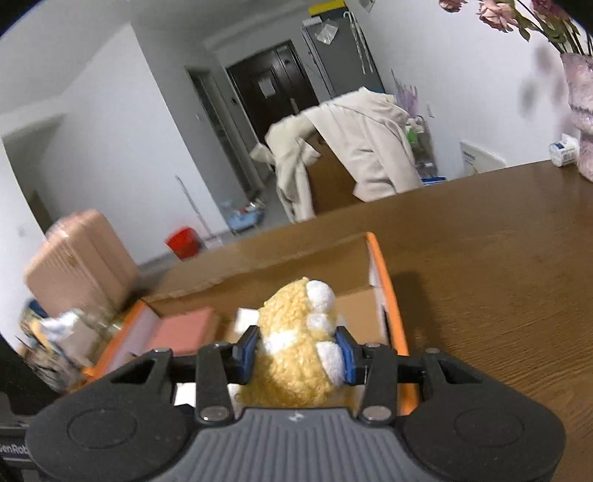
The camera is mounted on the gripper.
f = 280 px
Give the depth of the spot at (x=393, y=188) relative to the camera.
88 cm

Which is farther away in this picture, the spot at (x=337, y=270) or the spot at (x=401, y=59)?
the spot at (x=401, y=59)

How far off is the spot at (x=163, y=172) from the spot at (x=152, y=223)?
66 cm

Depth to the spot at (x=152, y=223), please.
282 cm

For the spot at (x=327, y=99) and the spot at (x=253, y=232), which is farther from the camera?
the spot at (x=327, y=99)

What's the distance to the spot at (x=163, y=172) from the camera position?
248 cm

